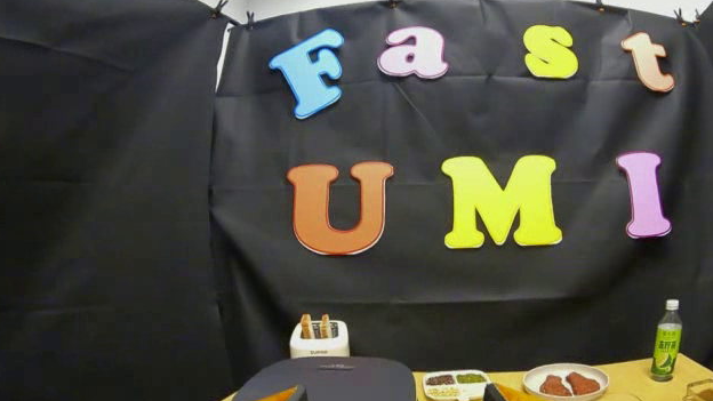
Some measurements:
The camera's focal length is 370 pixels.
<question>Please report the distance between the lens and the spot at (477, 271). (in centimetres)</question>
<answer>Its depth is about 98.0 centimetres.</answer>
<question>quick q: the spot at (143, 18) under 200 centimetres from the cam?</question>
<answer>yes</answer>
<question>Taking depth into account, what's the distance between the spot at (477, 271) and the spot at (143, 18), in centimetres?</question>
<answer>They're about 139.3 centimetres apart.</answer>
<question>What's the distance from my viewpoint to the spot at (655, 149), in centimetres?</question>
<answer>The depth is 85.0 centimetres.</answer>
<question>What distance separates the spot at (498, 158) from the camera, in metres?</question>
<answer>It's 1.023 metres away.</answer>
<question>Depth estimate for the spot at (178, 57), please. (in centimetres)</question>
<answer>It's roughly 103.0 centimetres from the lens.</answer>
